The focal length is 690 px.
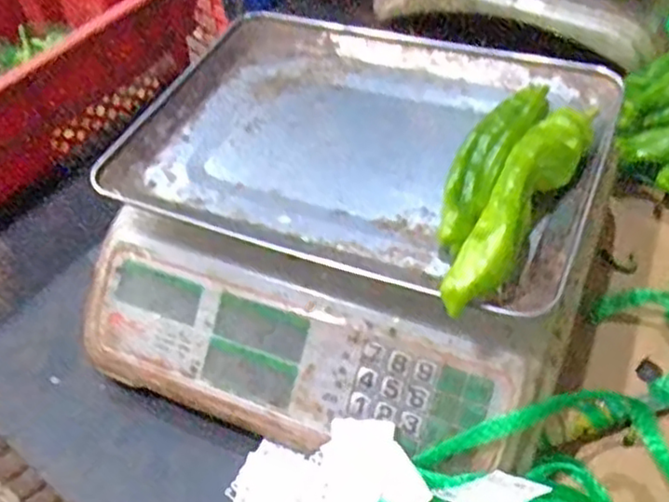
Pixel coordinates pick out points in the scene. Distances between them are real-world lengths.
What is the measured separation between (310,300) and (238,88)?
20.5cm

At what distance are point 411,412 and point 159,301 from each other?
195mm

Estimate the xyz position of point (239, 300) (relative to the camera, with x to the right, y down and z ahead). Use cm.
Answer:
(-6.4, 3.4, 46.8)

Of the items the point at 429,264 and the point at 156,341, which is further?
the point at 156,341

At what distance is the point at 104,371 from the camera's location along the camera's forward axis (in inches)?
19.84

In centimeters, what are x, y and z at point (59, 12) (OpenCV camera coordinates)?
(-36.0, -31.1, 89.3)

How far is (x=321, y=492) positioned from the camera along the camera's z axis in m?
0.42

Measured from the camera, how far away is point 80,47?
2.124 ft

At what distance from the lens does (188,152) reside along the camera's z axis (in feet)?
1.69

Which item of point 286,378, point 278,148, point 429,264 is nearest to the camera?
point 429,264

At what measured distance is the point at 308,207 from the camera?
0.47 metres

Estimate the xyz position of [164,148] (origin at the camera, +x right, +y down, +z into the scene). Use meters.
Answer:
(-0.128, -0.077, 0.516)

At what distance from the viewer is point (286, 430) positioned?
0.45 metres

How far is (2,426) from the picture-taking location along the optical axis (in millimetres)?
533

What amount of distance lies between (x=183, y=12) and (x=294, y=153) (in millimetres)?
330

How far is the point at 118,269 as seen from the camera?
1.641 ft

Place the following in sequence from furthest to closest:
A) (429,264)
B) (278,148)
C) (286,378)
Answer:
(278,148) → (286,378) → (429,264)

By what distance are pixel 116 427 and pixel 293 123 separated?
0.27 meters

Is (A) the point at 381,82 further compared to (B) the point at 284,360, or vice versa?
(A) the point at 381,82

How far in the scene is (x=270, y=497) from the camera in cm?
43.5

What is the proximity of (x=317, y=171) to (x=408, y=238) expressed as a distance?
9.2 cm

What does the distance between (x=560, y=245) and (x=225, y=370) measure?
0.780 feet

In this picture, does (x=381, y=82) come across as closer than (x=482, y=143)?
No
